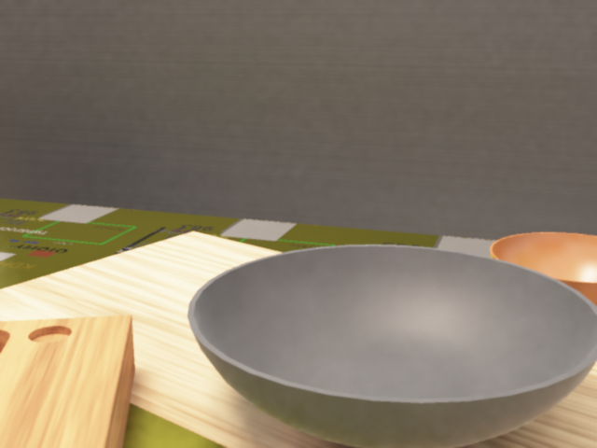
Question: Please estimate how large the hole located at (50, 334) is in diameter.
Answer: 2.1 cm

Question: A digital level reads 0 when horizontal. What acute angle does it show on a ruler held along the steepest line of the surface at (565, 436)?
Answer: 0°

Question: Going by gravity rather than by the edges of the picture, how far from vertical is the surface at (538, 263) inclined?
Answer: 40°

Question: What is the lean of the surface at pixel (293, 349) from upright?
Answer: 60°

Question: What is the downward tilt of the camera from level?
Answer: 15°

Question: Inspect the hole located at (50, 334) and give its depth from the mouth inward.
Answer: 0.5 cm

